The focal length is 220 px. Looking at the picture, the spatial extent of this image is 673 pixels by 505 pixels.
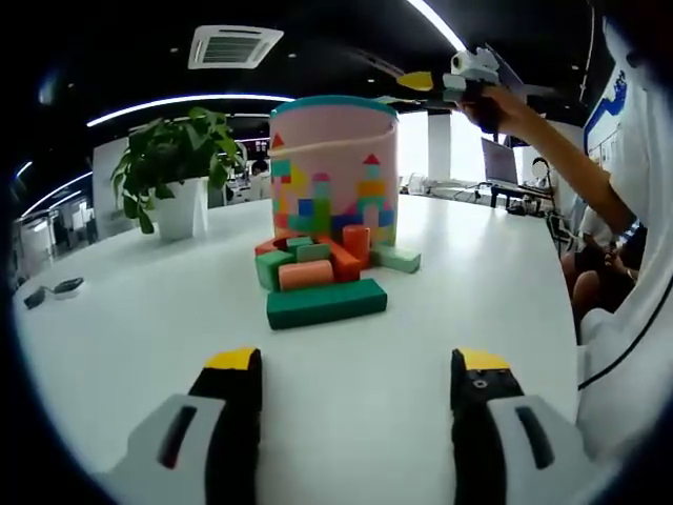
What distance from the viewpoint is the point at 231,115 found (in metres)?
3.92

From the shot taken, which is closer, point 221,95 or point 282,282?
point 282,282

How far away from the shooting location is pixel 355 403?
94mm

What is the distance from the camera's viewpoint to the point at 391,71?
2.76 m

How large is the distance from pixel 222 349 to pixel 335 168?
21.0 cm

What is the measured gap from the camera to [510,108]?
0.697ft

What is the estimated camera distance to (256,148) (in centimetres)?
329.4

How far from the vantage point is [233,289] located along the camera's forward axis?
0.20m

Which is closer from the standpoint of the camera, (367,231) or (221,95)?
(367,231)

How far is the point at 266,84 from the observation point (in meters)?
3.01

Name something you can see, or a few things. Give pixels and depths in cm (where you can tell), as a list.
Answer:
- white table (158, 336)
- potted plant (174, 174): 32.0 cm
- orange block (306, 275): 17.9 cm
- long green block (326, 303): 15.6 cm
- red cylinder (358, 244): 23.2 cm
- pink toy bucket (334, 168): 23.8 cm

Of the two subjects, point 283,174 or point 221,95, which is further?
point 221,95

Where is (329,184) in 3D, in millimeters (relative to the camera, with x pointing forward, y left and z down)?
(244, 23, -81)

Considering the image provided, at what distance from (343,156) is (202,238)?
34.5 centimetres

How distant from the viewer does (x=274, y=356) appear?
4.87 inches

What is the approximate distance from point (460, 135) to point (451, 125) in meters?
0.26

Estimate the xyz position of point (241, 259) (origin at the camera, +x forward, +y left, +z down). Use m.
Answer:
(0.279, 0.147, 0.004)

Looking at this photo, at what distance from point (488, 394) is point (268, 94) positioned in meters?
4.92
